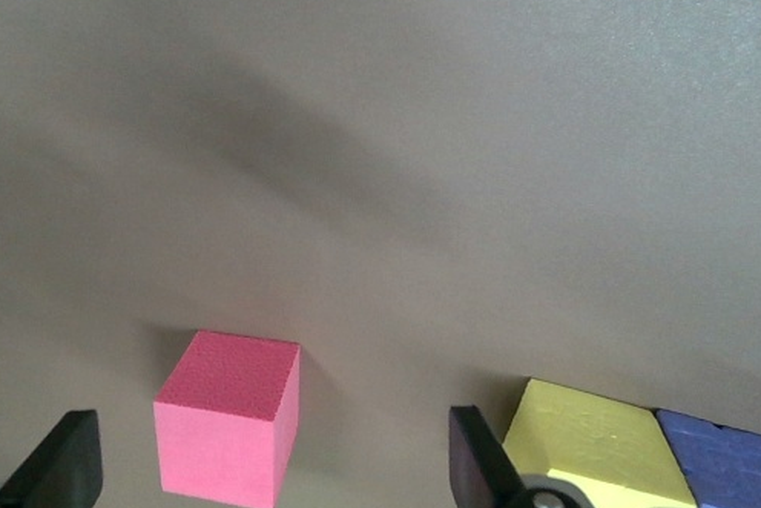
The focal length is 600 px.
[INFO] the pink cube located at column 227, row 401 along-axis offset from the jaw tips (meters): 0.105
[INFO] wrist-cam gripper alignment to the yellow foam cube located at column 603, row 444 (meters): right by 0.136 / down by 0.056
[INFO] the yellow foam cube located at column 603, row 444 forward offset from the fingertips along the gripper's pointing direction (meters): 0.083
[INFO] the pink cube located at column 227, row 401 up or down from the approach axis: down
